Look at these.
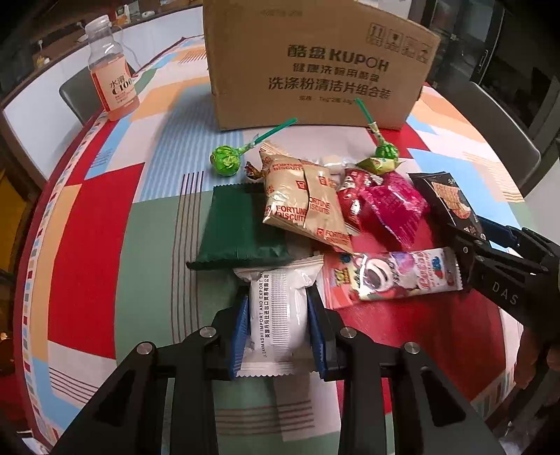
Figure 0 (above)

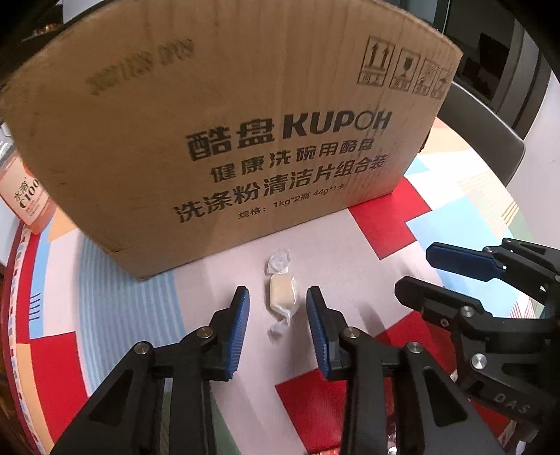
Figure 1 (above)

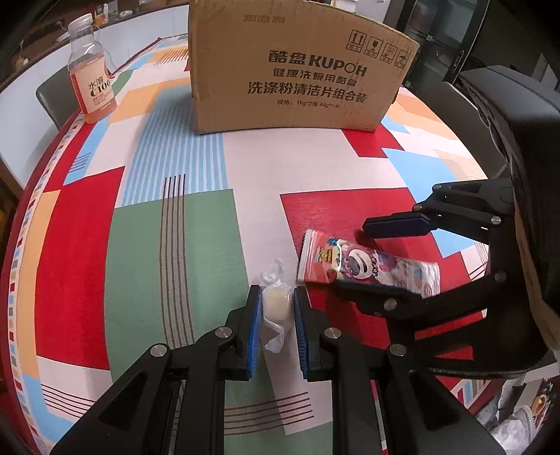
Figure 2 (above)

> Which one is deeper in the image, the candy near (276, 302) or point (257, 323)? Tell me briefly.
The more distant is the candy near (276, 302).
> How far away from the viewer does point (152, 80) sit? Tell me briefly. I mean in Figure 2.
It's about 28.1 centimetres away.
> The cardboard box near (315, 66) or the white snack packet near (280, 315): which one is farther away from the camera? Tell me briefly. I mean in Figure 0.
I think the cardboard box.
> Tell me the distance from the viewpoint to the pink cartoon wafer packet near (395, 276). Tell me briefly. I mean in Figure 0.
12.7 centimetres, roughly.
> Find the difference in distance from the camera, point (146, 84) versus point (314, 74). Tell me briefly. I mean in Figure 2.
Close to 11.1 centimetres.
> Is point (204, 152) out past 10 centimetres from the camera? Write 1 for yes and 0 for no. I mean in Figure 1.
0
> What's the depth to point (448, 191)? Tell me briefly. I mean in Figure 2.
Somewhere near 11.6 centimetres.
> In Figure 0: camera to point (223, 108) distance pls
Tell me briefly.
It's about 17.6 centimetres away.
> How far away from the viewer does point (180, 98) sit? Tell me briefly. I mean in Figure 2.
Close to 24.4 centimetres.
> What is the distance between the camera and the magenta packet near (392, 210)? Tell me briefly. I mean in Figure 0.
About 14.1 centimetres from the camera.
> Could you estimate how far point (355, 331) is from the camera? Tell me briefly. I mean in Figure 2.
Estimated at 13.0 centimetres.
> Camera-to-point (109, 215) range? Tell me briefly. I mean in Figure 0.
About 15.4 centimetres from the camera.
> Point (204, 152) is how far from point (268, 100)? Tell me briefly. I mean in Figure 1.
3.0 centimetres or so.
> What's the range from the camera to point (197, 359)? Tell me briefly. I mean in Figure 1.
It's 6.4 centimetres away.
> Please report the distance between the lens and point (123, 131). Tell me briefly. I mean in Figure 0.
Its depth is about 21.7 centimetres.
